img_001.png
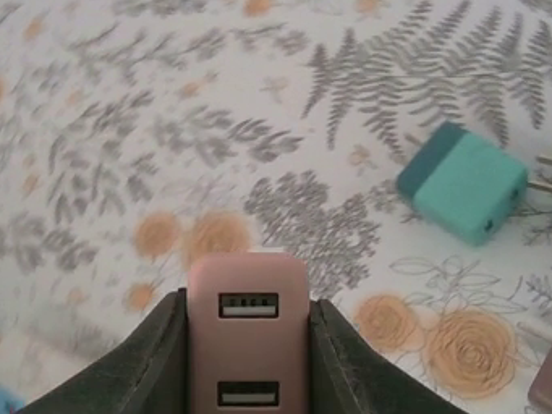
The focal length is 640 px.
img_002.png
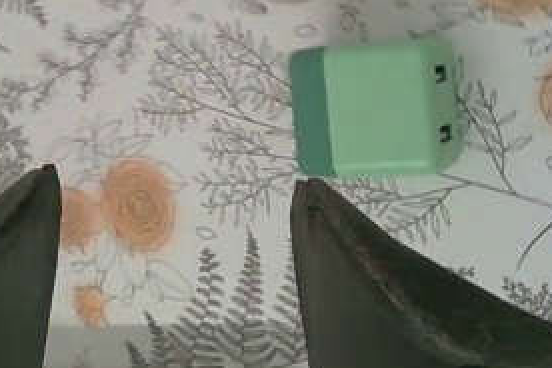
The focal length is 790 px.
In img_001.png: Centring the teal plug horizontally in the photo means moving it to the left.
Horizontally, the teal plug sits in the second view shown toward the right.
